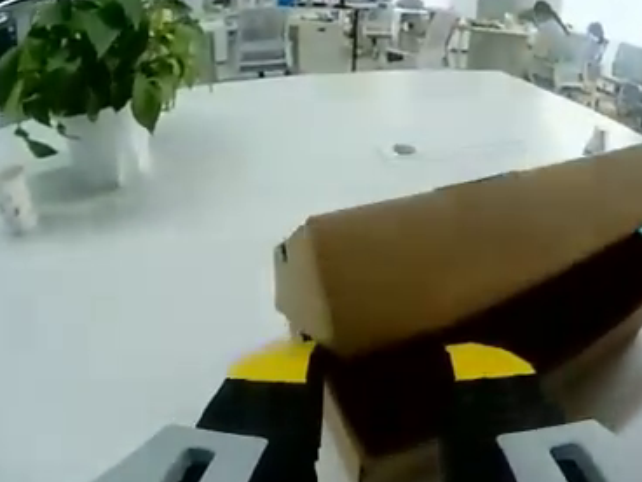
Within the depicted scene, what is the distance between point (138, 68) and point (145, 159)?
174mm

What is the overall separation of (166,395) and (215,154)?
433 mm

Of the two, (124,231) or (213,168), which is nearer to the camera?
(124,231)

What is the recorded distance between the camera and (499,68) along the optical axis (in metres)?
3.53

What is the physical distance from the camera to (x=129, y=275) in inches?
14.31

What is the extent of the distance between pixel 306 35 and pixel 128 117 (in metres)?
2.75

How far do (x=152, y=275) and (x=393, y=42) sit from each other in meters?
5.08

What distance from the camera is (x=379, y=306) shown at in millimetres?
96

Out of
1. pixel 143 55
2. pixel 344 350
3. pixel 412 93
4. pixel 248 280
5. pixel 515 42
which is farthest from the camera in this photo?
pixel 515 42

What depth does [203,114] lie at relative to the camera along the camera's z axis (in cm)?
76.3

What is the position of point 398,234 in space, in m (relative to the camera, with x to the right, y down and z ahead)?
(0.021, -0.002, 0.101)

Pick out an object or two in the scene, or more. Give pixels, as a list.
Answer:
- box (510, 341)
- white tabletop (74, 306)

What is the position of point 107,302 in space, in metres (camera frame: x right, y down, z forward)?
(-0.221, 0.071, 0.330)

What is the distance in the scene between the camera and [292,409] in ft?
0.27

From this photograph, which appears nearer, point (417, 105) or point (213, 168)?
point (213, 168)

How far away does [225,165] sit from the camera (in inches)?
21.99

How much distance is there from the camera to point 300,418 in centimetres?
7.8

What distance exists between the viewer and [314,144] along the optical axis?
0.61m
